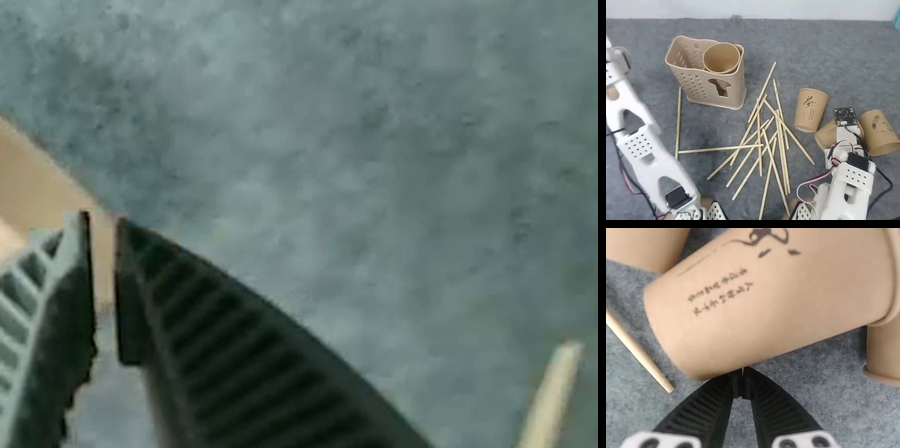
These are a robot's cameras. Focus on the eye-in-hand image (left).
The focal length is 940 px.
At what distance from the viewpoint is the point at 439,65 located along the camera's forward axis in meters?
0.243

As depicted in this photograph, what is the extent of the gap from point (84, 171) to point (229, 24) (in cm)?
5.4

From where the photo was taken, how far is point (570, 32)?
24.4 cm

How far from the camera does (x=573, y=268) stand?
9.95 inches

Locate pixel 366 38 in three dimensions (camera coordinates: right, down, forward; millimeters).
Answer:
(17, -47, 240)

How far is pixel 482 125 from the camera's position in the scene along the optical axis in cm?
24.6

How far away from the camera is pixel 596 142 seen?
247mm

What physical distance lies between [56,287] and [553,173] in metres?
0.164

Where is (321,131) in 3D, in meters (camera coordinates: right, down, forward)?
(0.006, -0.024, 0.244)

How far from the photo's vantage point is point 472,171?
0.247m

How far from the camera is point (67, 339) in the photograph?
0.376 feet

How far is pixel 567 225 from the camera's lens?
0.250 metres

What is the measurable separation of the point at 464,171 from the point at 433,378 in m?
0.054

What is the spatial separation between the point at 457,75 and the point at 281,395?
0.526 ft

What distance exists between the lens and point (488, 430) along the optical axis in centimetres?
26.0

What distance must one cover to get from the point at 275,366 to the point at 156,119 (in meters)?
0.146

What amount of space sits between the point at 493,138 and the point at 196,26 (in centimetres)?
8.0

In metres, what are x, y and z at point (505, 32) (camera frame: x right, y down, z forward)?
(0.052, -0.048, 0.243)
